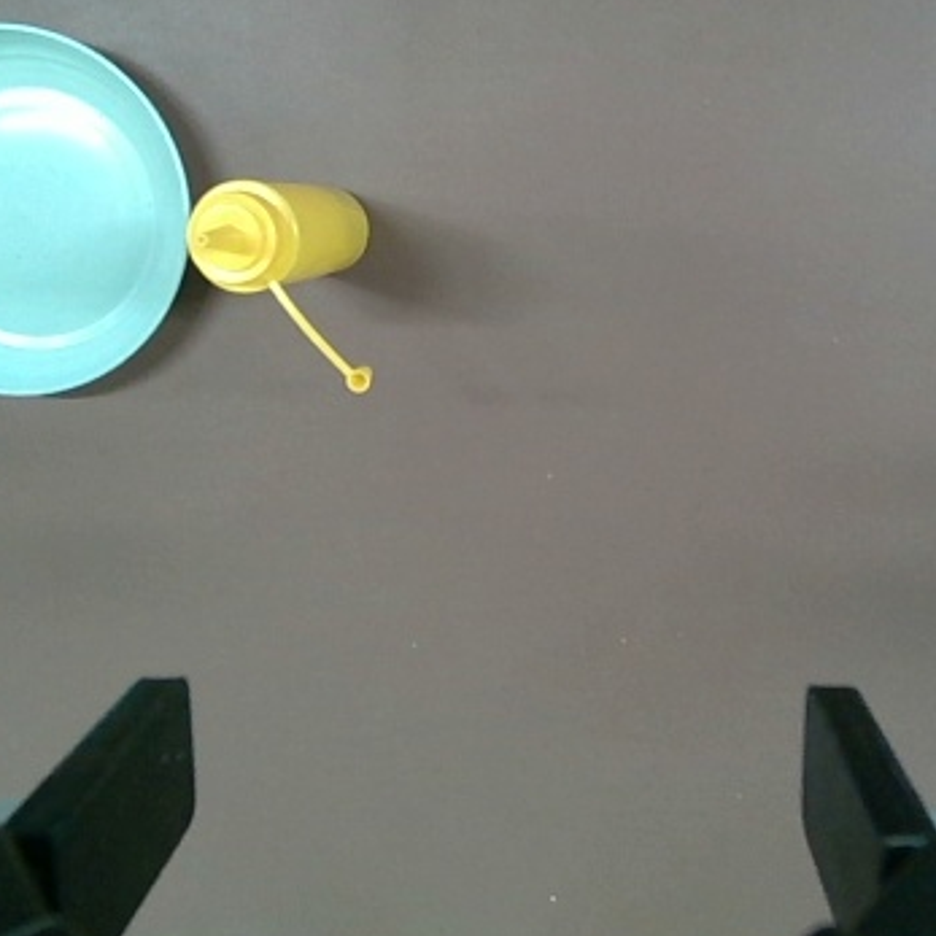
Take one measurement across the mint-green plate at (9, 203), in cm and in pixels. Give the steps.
Actual span ≈ 19.9 cm
Edge pixels: (8, 25), (8, 395)
Apparent span = 395 - 25 = 370 px
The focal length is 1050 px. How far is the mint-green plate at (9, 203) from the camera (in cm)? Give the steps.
Depth = focal length · actual span / apparent span = 1050 · 19.9 / 370 = 56.5 cm
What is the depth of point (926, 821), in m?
0.116
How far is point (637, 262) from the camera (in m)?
0.573
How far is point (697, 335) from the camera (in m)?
0.577
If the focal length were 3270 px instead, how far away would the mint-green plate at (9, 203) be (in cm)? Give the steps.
Depth = focal length · actual span / apparent span = 3270 · 19.9 / 370 = 175.9 cm
